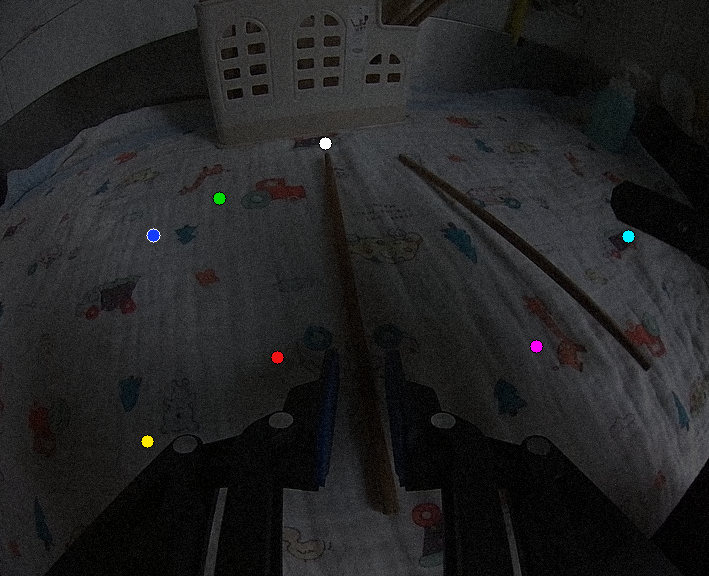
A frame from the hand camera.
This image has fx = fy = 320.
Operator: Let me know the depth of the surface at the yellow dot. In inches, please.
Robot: The camera is 4.2 in from the surface at the yellow dot.
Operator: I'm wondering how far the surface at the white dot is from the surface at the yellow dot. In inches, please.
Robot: It comes to 10.0 in.
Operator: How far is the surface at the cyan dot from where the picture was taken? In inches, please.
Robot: Somewhere near 8.0 in.
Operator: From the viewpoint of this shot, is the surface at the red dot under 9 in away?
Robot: yep
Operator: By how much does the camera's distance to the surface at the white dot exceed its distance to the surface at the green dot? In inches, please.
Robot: 1.9 in behind.
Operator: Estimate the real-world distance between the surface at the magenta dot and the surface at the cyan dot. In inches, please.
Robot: Estimated: 7.2 in.
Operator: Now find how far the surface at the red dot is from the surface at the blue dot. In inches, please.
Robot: approx 5.2 in
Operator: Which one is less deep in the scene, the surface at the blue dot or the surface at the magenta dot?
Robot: The surface at the magenta dot is the nearer one.
